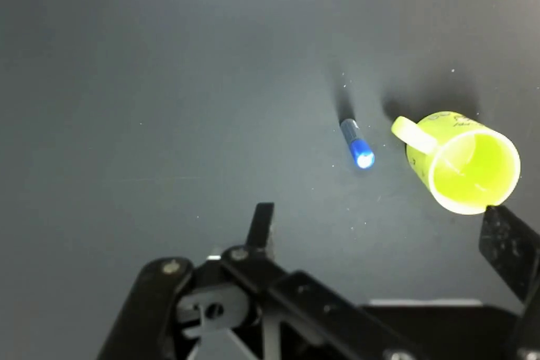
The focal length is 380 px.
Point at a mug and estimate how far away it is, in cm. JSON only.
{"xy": [464, 160], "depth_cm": 45.4}
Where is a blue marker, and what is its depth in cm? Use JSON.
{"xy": [359, 148], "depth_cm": 33.8}
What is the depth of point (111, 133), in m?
0.45
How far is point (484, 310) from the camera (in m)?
0.10
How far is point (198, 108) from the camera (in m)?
0.44
